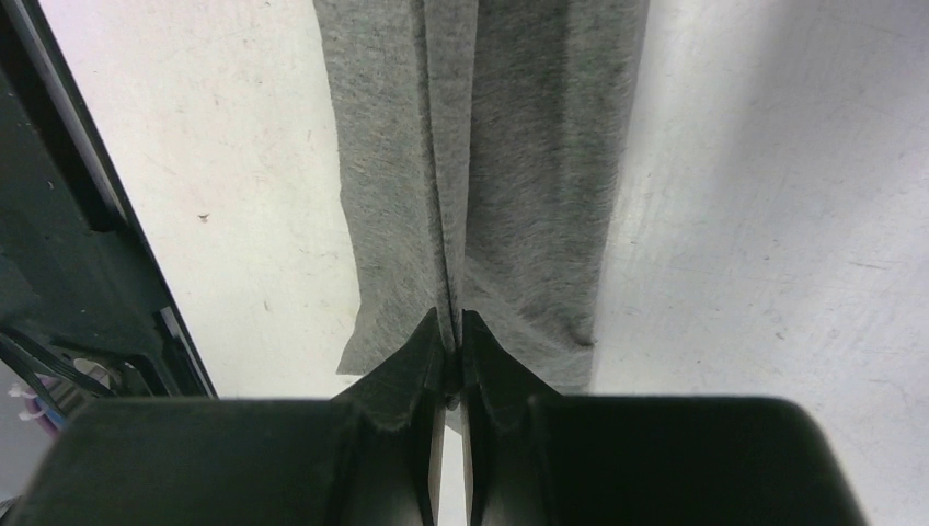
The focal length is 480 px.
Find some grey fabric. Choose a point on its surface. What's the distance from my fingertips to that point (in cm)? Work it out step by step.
Where the fingertips would meet: at (451, 320), depth ≈ 14.9 cm
Grey fabric: at (482, 87), depth ≈ 14.0 cm
Forward = object depth - fingertip depth = 14.0 - 14.9 = -0.9 cm
Right of the fingertips ≈ 0.9 cm
Down from the fingertips ≈ -7.0 cm
Distance = √(forward² + right² + down²) = √((-0.9)² + 0.9² + (-7.0)²) = 7.1 cm
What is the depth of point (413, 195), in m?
0.159
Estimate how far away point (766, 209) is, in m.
0.140
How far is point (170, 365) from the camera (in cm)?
29.3
